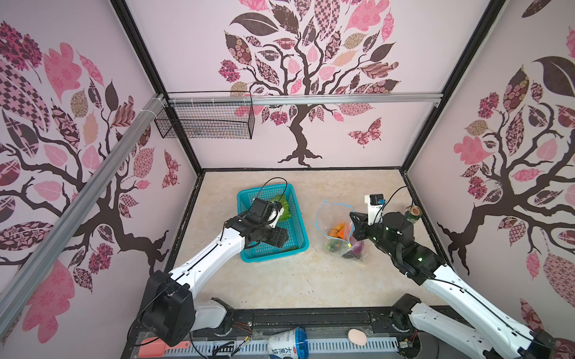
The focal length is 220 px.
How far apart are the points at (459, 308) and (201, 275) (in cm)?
55.7
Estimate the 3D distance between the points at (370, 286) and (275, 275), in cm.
37.5
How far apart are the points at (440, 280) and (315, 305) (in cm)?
45.8
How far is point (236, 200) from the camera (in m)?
0.98
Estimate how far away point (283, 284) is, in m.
0.85
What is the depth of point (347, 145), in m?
1.17
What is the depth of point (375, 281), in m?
0.85
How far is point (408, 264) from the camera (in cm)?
53.0
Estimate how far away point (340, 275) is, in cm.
86.7
